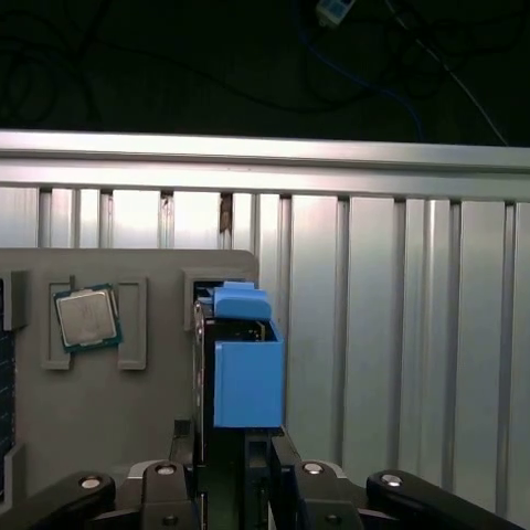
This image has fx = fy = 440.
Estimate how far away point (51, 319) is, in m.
0.273
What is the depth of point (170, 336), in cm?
28.4
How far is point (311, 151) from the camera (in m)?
0.294
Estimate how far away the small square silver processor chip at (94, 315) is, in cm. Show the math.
Real span ≈ 3.5 cm
Opposite edges: (60, 322), (115, 311)
Span in pixels = √((115 − 60)² + (322 − 311)²) = 56 px
Depth = focal length × real span ÷ span in pixels = 440 × 3.5 ÷ 56 = 27.5 cm
